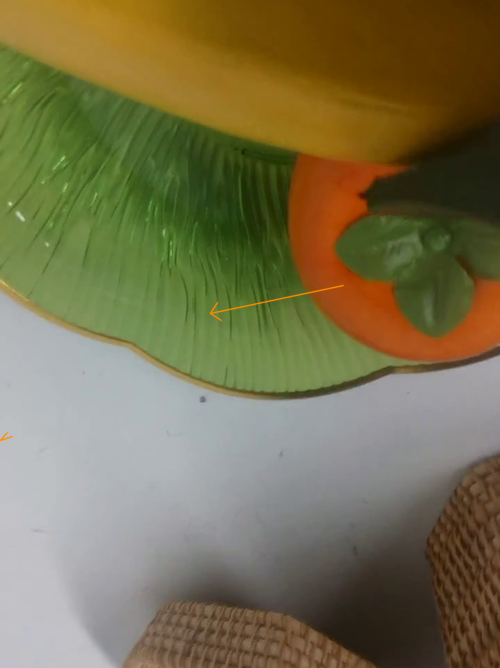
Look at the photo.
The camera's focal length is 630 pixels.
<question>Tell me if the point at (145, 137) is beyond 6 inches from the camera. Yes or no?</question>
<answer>Yes.</answer>
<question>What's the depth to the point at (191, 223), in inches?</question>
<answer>Around 8.8 inches.</answer>
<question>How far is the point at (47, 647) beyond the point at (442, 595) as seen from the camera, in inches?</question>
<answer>Around 4.4 inches.</answer>
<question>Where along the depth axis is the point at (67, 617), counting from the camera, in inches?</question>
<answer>Around 14.9 inches.</answer>
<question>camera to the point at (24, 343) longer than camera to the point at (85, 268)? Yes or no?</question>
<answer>Yes.</answer>
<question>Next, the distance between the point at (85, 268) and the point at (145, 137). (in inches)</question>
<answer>Around 1.9 inches.</answer>
